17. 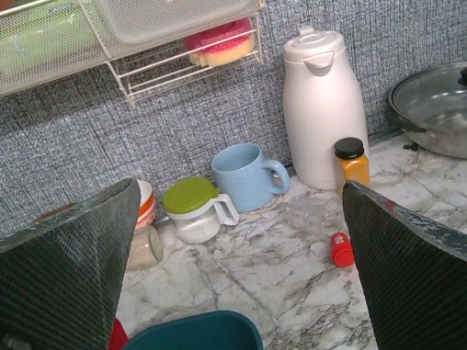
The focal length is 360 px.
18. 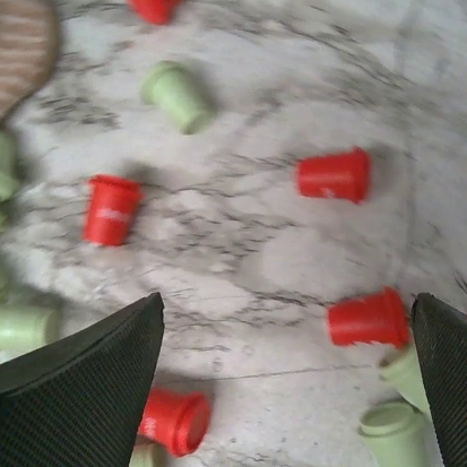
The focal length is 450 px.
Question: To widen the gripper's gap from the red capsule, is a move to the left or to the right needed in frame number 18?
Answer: left

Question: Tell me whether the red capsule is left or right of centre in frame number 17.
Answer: right

